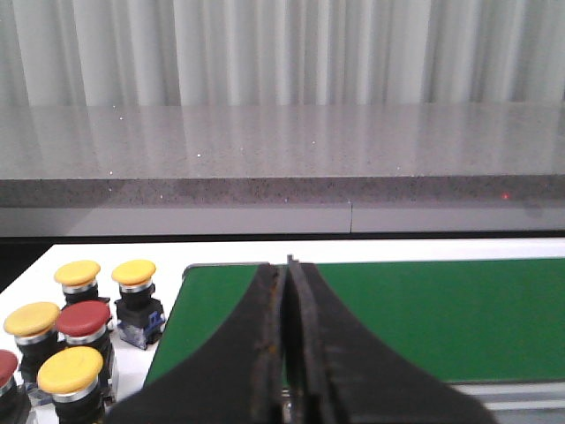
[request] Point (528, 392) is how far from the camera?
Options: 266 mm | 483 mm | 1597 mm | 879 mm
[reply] 266 mm
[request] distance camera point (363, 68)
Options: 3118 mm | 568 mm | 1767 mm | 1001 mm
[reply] 1001 mm
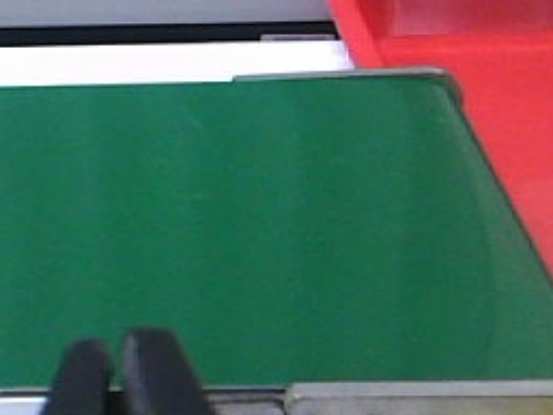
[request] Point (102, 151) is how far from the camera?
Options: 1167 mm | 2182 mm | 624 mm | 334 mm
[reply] 334 mm
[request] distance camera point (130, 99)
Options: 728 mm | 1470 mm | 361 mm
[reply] 361 mm
